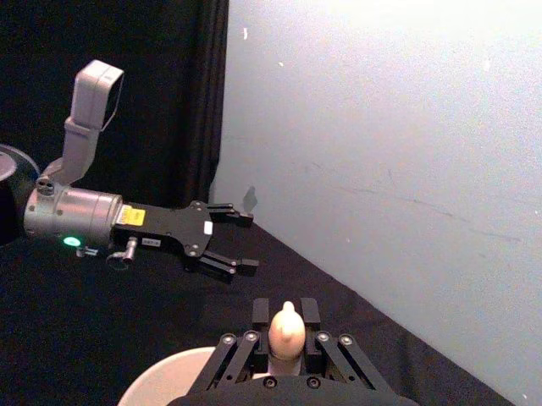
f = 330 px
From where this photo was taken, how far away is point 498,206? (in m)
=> Around 0.378 m.
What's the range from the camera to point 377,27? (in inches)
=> Around 20.0 in.
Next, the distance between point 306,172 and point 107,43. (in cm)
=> Around 59.8 cm.
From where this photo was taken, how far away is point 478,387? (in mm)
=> Around 372 mm.
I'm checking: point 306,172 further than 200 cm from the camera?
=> No.
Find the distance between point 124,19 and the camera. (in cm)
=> Around 81.3 cm.
